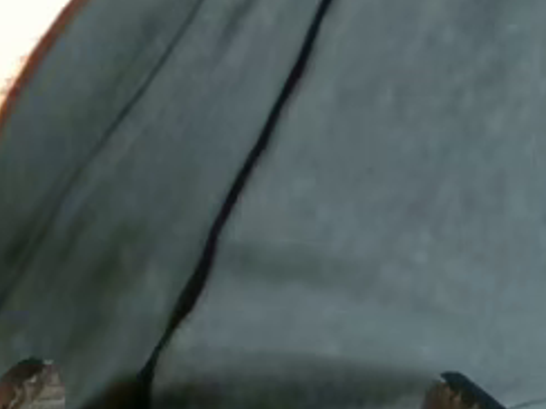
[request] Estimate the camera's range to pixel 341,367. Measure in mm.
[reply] 209 mm
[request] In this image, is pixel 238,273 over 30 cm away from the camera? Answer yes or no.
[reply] No
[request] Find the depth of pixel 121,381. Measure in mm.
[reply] 189 mm
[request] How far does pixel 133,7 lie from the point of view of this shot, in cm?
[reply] 15.1 cm
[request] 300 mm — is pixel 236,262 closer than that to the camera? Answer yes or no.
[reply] Yes
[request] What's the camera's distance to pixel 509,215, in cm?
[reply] 20.6 cm
